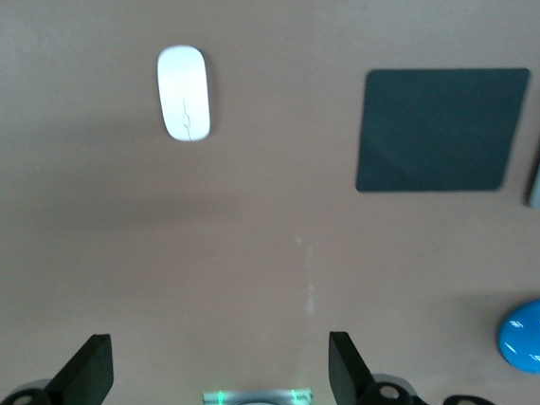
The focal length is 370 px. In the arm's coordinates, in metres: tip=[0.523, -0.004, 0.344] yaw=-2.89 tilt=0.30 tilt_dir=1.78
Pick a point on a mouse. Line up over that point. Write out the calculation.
Mouse: pixel (182, 68)
Spot straight below the gripper: (240, 148)
Gap right in the image ~ -0.067 m
Gap up in the image ~ 0.102 m
Image right, in the arm's axes = (cos(yaw), sin(yaw)) = (cos(-2.89), sin(-2.89)) = (-0.969, -0.249)
Image up, in the arm's axes = (-sin(yaw), cos(yaw)) = (0.249, -0.969)
Move = gap right * image right + gap up * image up = -0.067 * (-0.969, -0.249) + 0.102 * (0.249, -0.969) = (0.090, -0.082) m
New position = tip + move = (0.523, -0.004) + (0.090, -0.082) = (0.613, -0.086) m
Distance to move = sqrt(0.090**2 + (-0.082)**2) = 0.122 m
Lined up before the move (within 0.02 m)? 0.122 >= 0.02, so no
